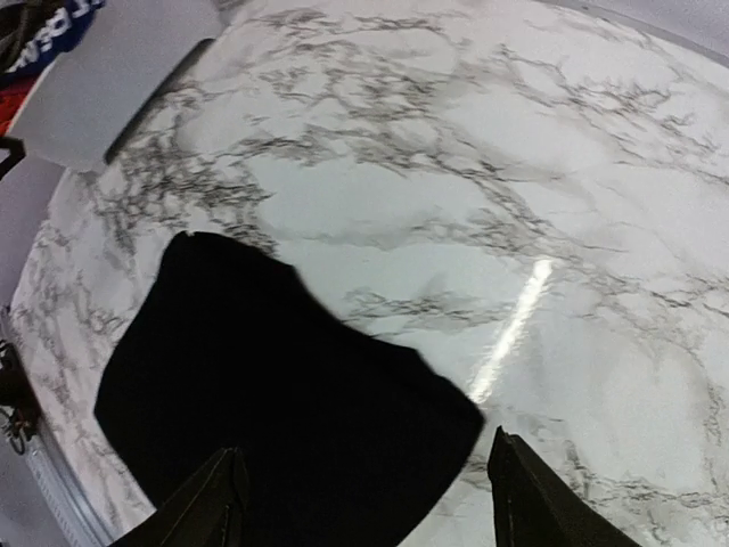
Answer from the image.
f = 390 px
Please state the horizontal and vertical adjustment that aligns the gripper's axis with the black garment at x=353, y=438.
The sideways and vertical offset from the gripper's axis to the black garment at x=353, y=438 is 0.1 cm to the left and 12.7 cm down.
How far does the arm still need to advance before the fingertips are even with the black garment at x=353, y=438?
The approach-axis offset between the TCP and the black garment at x=353, y=438 is 11.6 cm.
